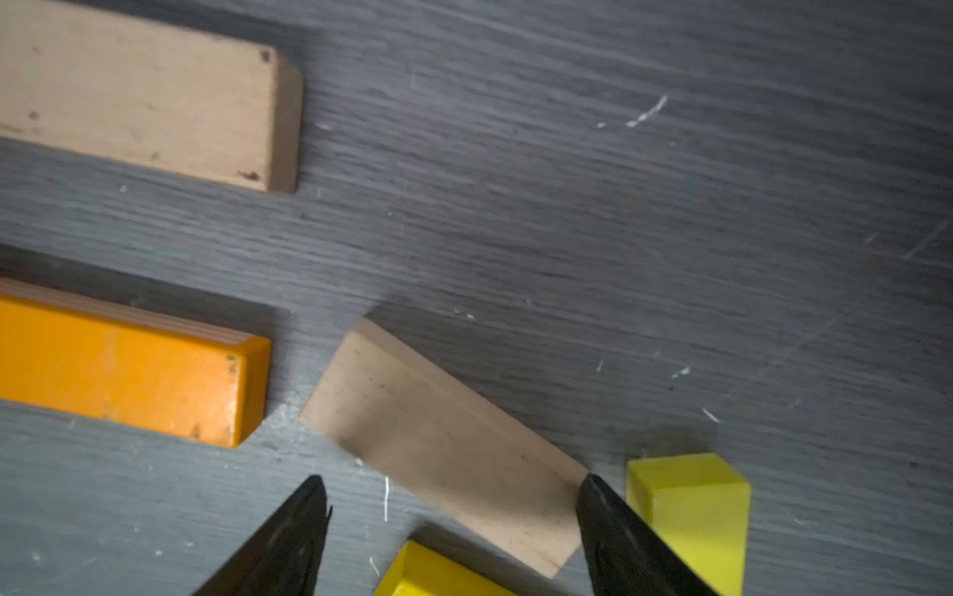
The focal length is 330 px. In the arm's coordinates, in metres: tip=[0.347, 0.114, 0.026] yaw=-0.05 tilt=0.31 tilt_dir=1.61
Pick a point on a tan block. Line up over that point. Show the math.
Tan block: pixel (443, 443)
Spot straight below the gripper: (463, 487)
Error right in the picture ~ -0.006 m
Error up in the picture ~ 0.014 m
Picture right, in the arm's axes = (cos(yaw), sin(yaw)) = (cos(-0.05), sin(-0.05)) = (0.999, -0.050)
Picture up, in the arm's axes = (-sin(yaw), cos(yaw)) = (0.050, 0.999)
Move = error right * picture right + error up * picture up = -0.006 * (0.999, -0.050) + 0.014 * (0.050, 0.999) = (-0.005, 0.014) m
Goal = tip + move = (0.347, 0.114) + (-0.005, 0.014) = (0.342, 0.128) m
Distance to move = sqrt((-0.005)**2 + 0.014**2) = 0.015 m
Lined up to begin with (within 0.02 m)? 0.015 < 0.02, so yes
